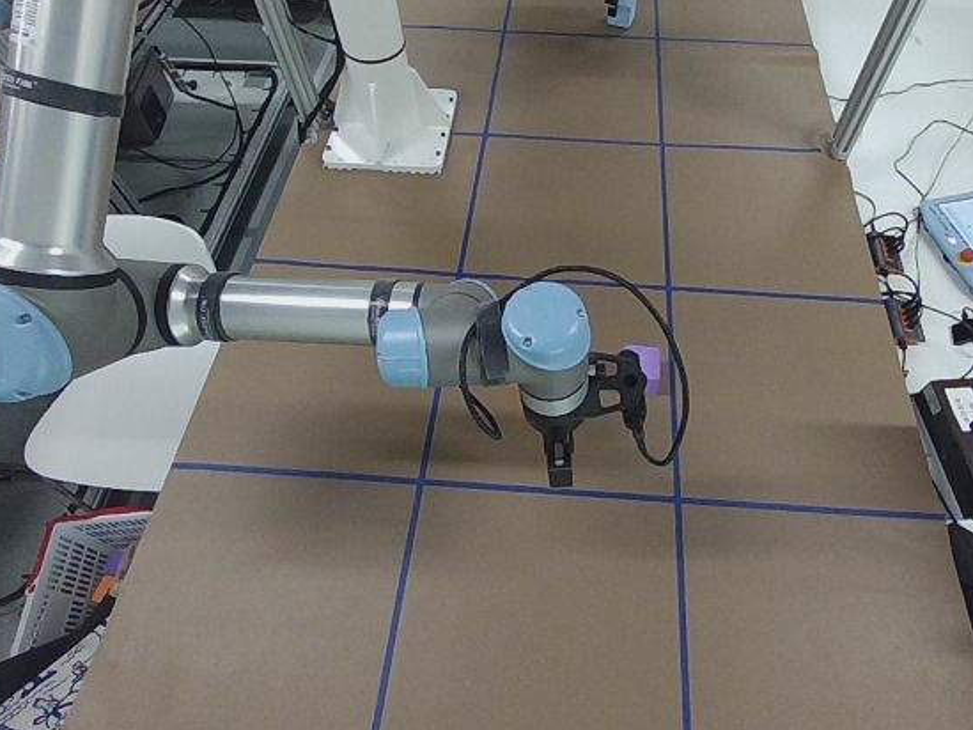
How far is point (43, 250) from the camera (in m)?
0.575
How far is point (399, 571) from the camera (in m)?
0.944
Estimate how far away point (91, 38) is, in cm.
55.1
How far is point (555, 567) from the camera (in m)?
0.948
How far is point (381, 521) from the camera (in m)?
0.986
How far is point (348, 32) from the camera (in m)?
1.223
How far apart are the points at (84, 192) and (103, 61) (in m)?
0.117
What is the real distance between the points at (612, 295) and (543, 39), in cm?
82.1
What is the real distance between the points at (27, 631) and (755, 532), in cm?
161.5
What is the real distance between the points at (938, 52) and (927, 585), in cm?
153.8
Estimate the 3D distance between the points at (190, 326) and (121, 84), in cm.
26.2
